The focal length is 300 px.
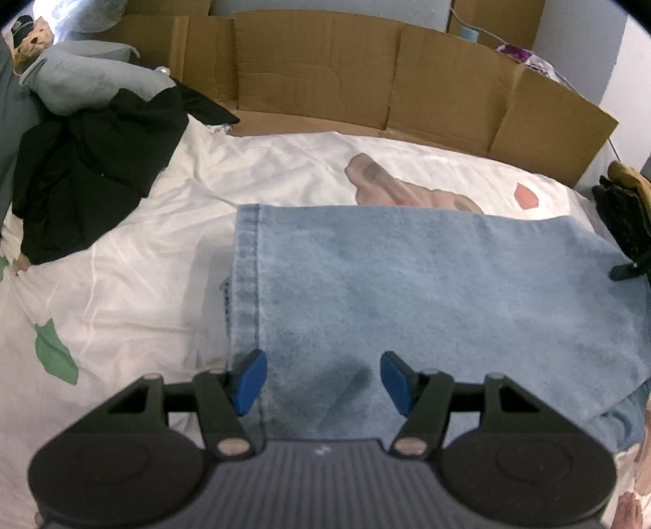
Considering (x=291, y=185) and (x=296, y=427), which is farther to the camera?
(x=291, y=185)

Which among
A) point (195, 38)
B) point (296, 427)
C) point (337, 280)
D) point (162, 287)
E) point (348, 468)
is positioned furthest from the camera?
point (195, 38)

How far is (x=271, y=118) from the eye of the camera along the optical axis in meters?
0.495

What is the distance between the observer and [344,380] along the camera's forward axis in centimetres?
15.7

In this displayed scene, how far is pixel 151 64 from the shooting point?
406 mm

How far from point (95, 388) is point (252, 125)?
1.535 feet

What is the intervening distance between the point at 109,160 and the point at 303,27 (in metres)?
0.374

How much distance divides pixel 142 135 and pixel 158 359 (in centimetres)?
25.6

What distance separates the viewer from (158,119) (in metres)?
0.278

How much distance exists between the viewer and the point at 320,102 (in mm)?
482

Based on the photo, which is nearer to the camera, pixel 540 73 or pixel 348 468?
pixel 348 468

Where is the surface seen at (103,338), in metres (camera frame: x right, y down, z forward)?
(-0.188, 0.049, 0.199)

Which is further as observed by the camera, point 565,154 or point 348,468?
point 565,154

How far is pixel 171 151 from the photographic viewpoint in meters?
0.303

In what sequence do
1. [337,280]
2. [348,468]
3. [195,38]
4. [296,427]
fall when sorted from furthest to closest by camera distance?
[195,38]
[337,280]
[296,427]
[348,468]

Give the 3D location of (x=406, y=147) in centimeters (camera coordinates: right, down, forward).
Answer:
(12.1, -20.5, 42.6)

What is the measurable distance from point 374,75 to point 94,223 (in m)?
0.466

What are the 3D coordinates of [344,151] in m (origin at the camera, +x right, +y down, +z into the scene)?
(0.022, -0.176, 0.387)

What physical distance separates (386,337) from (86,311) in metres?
0.257

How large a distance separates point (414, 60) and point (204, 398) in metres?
0.525

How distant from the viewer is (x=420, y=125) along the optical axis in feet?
1.540

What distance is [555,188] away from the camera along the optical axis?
16.50 inches

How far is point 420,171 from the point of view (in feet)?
1.279
